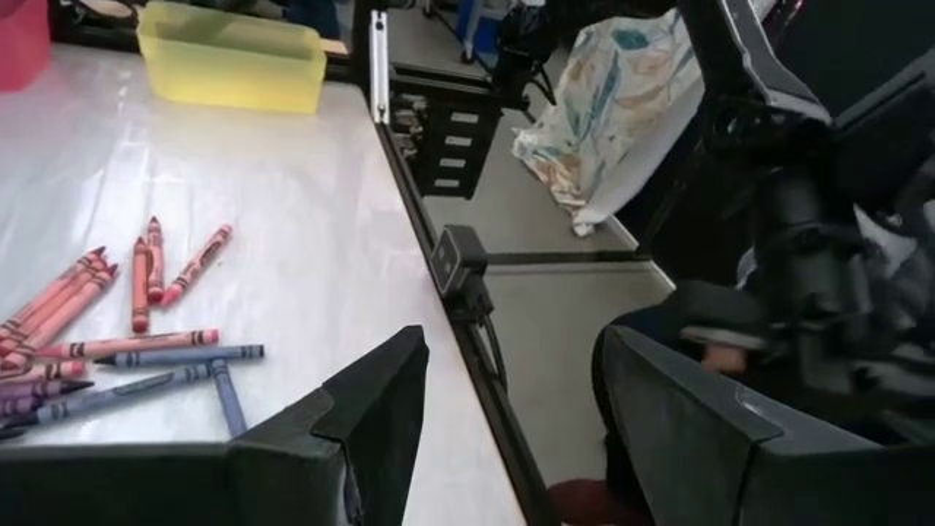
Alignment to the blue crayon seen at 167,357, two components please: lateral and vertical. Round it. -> 20 centimeters to the left; 9 centimeters down
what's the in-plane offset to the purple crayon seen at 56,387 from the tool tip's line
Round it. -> 23 centimeters to the left; 9 centimeters down
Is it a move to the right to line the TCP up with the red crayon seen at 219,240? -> no
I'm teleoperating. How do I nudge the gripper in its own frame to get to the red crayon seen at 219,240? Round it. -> 21 centimeters to the left; 5 centimeters down; 26 centimeters forward
